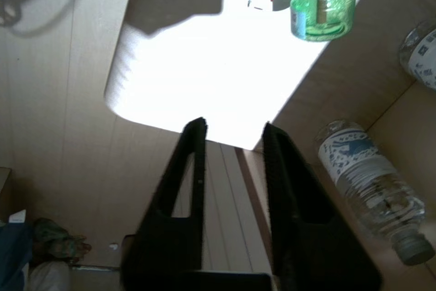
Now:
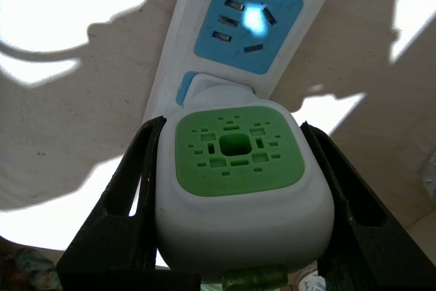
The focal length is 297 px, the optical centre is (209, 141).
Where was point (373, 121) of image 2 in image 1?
[368, 13]
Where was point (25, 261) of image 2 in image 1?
[43, 230]
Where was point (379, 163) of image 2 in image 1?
[372, 47]
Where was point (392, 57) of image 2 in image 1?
out of view
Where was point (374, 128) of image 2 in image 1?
[369, 18]
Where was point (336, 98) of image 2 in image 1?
out of view
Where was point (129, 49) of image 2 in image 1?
out of view
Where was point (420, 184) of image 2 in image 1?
[398, 65]
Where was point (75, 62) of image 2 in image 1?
out of view
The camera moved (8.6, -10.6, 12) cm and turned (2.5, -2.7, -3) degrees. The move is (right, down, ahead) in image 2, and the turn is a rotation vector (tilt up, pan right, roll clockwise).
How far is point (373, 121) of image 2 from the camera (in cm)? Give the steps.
In image 1: (368, 13)
Lens distortion: small
Corrected for the turn = (368, 13) rotated by (-2.5, 2.7, 3) degrees = (390, 34)
Shift in y = 34 - 121 = -87 px
Pixels from centre = 34 - 141 = -107 px
Depth = (focal length * move down - pixels from centre * move ahead) / shift = (297 * (-10.6) - (-107) * 12) / (-87) = (-3148.2 - (-1284)) / (-87) = -1864.2 / (-87) = 21.4 cm
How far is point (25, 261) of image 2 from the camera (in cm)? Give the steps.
In image 1: (43, 230)
Lens distortion: small
Corrected for the turn = (43, 230) rotated by (-2.5, 2.7, 3) degrees = (54, 233)
Shift in x = 54 - 25 = 29 px
Pixels from centre = 54 - 209 = -155 px
Depth = (focal length * move right - pixels from centre * move ahead) / shift = (297 * 8.6 - (-155) * 12) / 29 = (2554.2 - (-1860)) / 29 = 4414.2 / 29 = 152.2 cm
